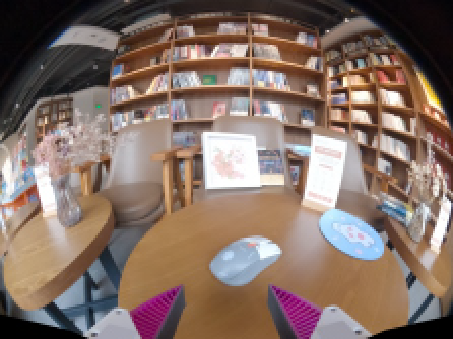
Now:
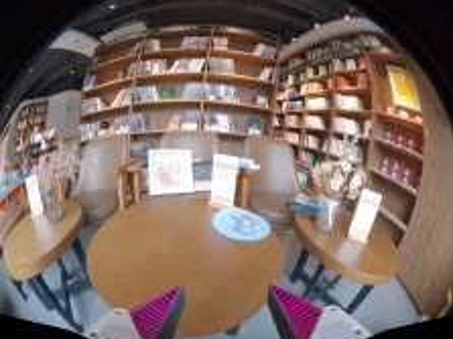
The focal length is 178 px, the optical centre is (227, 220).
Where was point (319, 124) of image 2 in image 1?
[367, 119]
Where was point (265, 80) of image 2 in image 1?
[313, 68]
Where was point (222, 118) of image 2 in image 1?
[274, 107]
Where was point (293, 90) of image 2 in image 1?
[334, 82]
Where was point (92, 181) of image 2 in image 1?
[127, 172]
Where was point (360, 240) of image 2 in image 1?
[435, 250]
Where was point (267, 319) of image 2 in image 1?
hidden
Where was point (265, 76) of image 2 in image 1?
[312, 64]
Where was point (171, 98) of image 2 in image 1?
[215, 84]
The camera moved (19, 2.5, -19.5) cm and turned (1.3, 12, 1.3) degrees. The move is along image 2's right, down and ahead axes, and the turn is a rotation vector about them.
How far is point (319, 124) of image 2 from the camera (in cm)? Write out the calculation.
Match in image 1: (367, 119)
Lens distortion: too large to triangulate
Depth by eye ≈ 230.1 cm
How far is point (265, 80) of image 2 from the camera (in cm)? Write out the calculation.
Match in image 1: (313, 68)
Lens distortion: too large to triangulate
Depth by eye ≈ 162.1 cm
